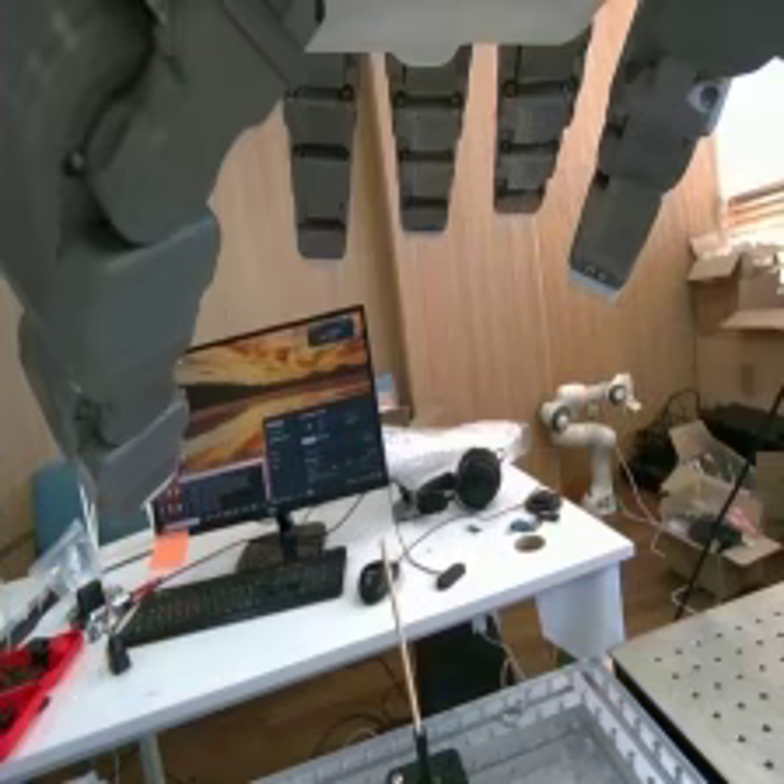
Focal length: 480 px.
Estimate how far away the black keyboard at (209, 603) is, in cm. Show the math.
Real size ~ 43.4 cm
Edge pixels: (127, 623), (345, 571)
Apparent size = sqrt((345 - 127)**2 + (623 - 571)**2) = 224 px
Distance from the camera = focal length * real size / apparent size = 480 * 43.4 / 224 = 93.0 cm
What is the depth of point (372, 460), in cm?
110.0
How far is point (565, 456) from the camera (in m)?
2.913
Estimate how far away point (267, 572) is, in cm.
100.3
